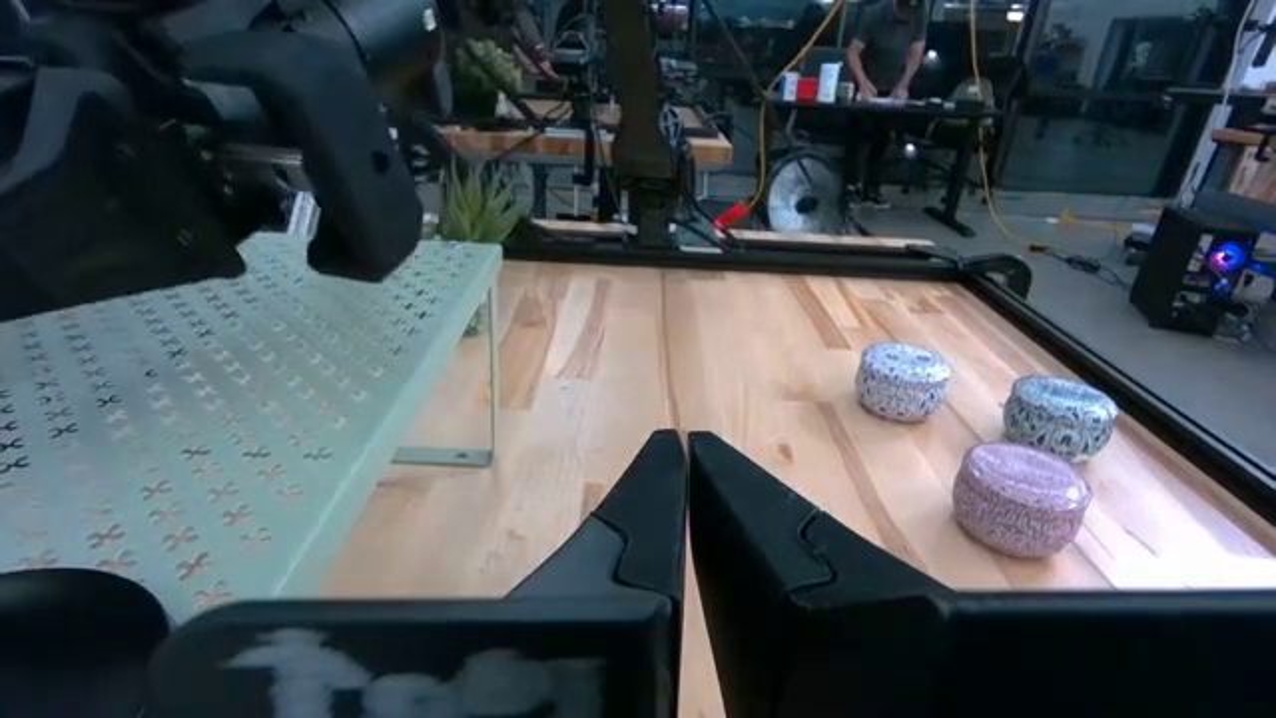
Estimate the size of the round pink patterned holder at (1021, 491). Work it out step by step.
Physical size ≈ 6.0 cm
Edges: (1000, 552), (1037, 450)
Size in the image = √((1037 − 1000)² + (552 − 450)²) = 109 px
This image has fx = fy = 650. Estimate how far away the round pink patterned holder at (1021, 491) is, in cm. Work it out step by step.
Depth = focal length × physical size ÷ size in the image = 650 × 6.0 ÷ 109 = 35.8 cm
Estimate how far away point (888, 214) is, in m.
4.41
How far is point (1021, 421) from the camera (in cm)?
42.8
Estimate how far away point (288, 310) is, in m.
0.25
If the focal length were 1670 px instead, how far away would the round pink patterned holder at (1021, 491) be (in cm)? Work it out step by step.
Depth = focal length × physical size ÷ size in the image = 1670 × 6.0 ÷ 109 = 91.9 cm
